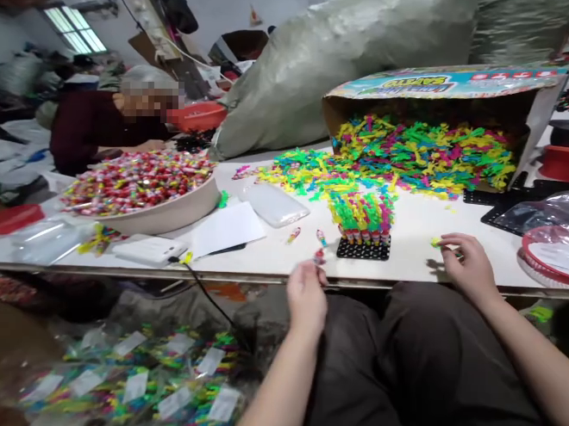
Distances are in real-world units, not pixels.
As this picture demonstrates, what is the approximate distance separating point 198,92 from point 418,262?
1854 millimetres

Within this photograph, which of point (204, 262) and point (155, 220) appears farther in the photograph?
point (155, 220)

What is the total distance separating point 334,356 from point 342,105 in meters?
0.747

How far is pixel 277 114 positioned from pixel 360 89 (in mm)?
309

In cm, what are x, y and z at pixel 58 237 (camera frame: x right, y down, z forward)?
(-56.0, 7.7, 81.6)

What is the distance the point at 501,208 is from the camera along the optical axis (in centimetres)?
50.7

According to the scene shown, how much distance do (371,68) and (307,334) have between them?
927mm

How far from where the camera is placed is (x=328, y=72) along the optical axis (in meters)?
0.769

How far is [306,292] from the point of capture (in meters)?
0.372

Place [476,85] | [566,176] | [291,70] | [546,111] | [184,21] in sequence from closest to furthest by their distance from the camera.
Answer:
[546,111]
[476,85]
[566,176]
[291,70]
[184,21]

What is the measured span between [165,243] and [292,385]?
1.478 ft

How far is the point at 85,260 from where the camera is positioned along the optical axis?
722 mm

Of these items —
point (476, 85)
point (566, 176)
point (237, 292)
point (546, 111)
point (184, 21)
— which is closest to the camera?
point (546, 111)

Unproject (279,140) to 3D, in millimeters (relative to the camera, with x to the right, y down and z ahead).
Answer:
(-12, -349, 982)

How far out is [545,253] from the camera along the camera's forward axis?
37.7 centimetres

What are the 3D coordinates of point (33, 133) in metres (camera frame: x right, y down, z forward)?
(-2.220, -0.964, 2.857)

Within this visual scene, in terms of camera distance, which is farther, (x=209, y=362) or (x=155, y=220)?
(x=209, y=362)

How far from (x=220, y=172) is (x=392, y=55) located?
2.460ft

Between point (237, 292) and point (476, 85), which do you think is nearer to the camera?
point (476, 85)

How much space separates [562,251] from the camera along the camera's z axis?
0.363 m

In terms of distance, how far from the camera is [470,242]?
35.3 centimetres

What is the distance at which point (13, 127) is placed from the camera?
2.664 metres

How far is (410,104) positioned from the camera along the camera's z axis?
2.314 ft
